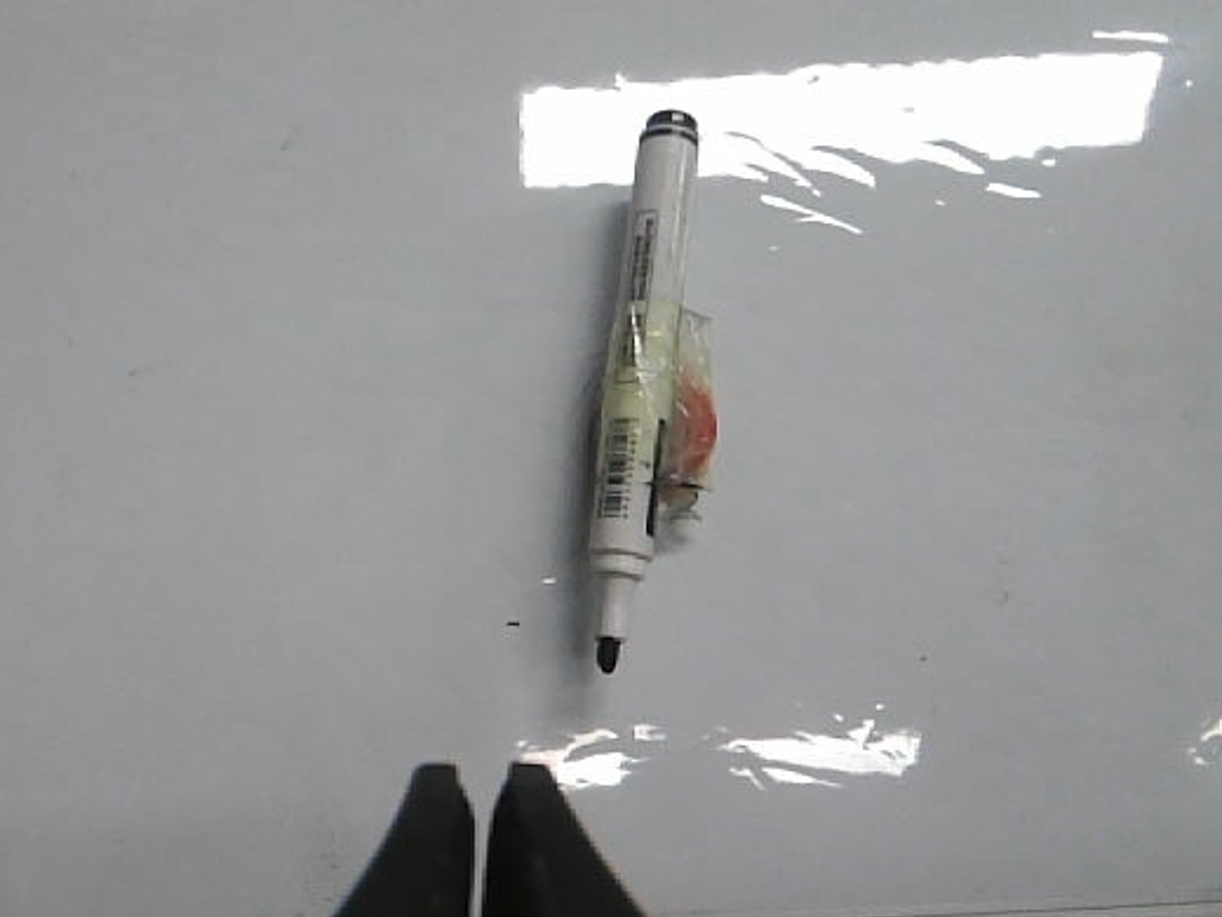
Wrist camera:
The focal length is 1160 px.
- Looking at the picture, what's the actual width of the white uncapped marker? (Unit: cm)
- Probably around 1.6 cm.
- What would the white uncapped marker measure tip to tip? (Unit: cm)
- 13.2 cm, roughly.
- What is the true 3D distance from the board at (85, 471) to the white uncapped marker at (640, 379)? (Unit: cm)
- They're about 13.3 cm apart.
